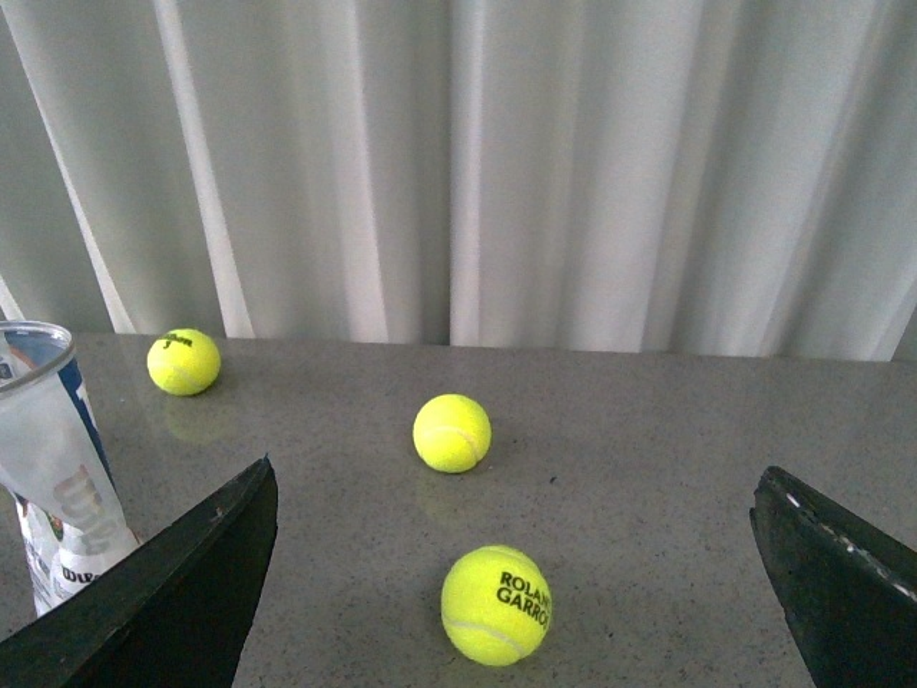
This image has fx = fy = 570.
lateral delta fingertips to the can at x=58, y=475
Use centimeters. No need to be exact.
Answer: 19 cm to the left
What distance along the pointing axis separates the jaws from the can at x=58, y=475? Use centimeters. No need to be exact.
Answer: around 12 cm
